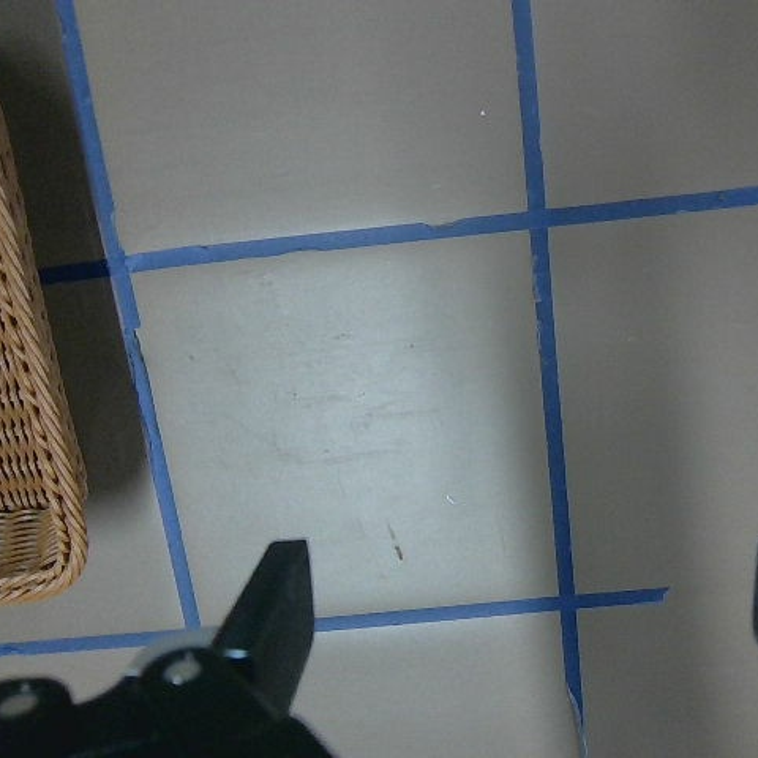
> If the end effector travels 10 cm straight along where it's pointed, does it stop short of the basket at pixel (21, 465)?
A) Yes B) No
A
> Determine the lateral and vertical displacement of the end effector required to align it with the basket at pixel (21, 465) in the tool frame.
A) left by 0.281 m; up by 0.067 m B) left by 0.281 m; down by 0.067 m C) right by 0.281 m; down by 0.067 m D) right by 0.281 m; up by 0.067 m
B
